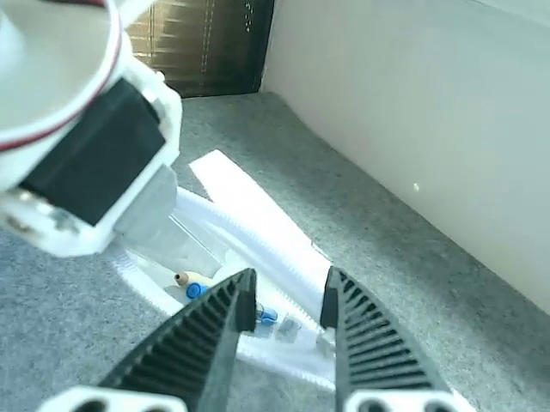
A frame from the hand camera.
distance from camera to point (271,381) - 28.9 centimetres
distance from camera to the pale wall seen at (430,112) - 46.5 centimetres
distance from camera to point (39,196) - 8.4 centimetres
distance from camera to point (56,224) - 8.7 centimetres
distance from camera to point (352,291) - 11.5 centimetres
